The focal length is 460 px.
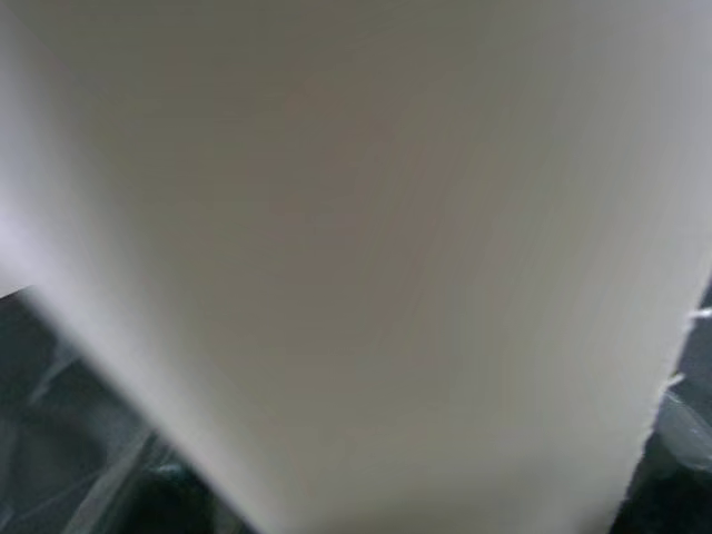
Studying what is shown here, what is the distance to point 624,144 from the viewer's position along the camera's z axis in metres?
0.052

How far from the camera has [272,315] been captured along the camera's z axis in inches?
2.23

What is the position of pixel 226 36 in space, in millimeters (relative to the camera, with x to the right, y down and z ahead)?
(-16, -28, 54)

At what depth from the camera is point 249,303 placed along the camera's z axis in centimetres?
5.7

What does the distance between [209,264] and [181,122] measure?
18 millimetres

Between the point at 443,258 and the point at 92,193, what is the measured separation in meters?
0.051

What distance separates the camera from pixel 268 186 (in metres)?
0.055

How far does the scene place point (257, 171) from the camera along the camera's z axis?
5.5 centimetres

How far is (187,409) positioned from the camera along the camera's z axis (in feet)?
0.197

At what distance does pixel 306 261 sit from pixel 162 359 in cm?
2.4

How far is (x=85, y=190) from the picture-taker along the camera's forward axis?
0.222 ft

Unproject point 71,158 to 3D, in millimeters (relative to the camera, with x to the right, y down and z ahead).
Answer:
(-43, -16, 68)

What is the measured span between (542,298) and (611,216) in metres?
0.013

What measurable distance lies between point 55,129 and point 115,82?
0.016 meters

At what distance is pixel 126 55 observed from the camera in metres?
0.058

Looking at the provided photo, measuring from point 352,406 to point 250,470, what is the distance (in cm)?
1.7

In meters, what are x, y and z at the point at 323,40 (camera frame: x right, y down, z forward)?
(-0.004, -0.027, 0.054)

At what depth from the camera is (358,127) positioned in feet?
0.179
